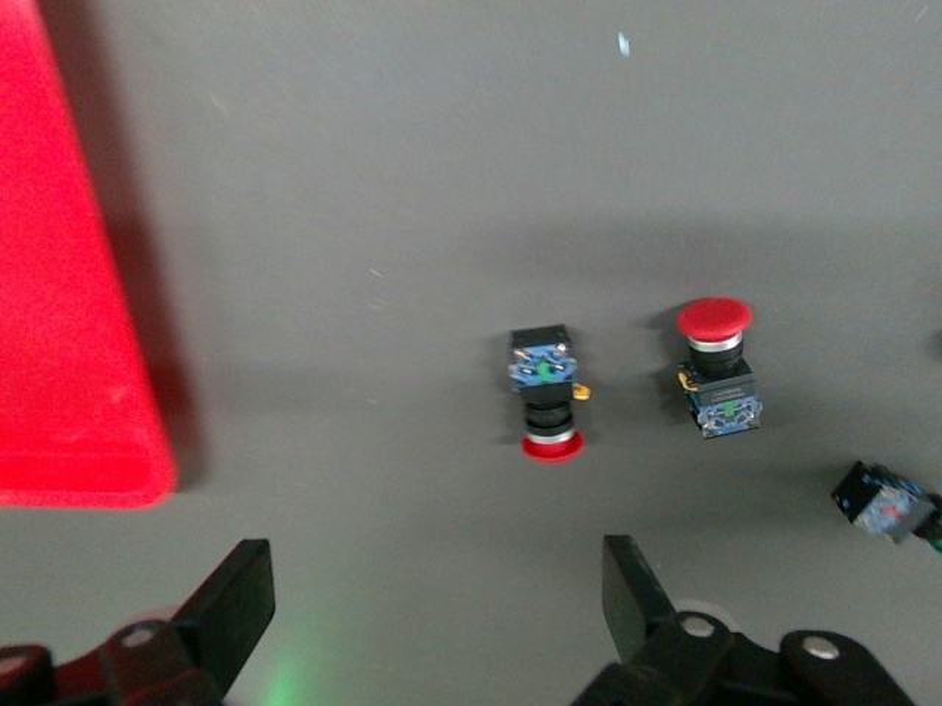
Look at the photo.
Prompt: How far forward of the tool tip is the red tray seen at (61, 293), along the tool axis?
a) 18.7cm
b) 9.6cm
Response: a

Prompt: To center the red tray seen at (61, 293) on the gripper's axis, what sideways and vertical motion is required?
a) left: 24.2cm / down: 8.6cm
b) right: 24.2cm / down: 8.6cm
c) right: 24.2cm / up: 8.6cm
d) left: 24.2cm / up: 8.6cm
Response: d

